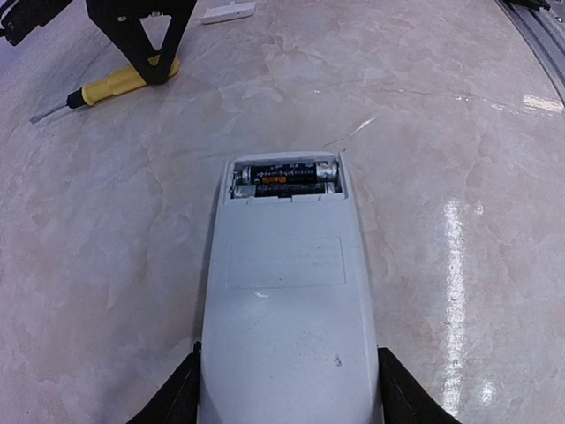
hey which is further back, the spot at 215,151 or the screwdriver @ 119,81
screwdriver @ 119,81
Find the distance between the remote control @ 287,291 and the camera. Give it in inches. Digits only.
3.8
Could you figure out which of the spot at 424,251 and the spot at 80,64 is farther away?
spot at 80,64
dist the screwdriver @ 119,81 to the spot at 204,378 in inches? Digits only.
8.4
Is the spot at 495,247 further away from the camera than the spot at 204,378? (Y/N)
Y
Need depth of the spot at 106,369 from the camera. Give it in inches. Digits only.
4.5
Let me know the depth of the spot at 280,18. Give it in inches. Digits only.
9.0
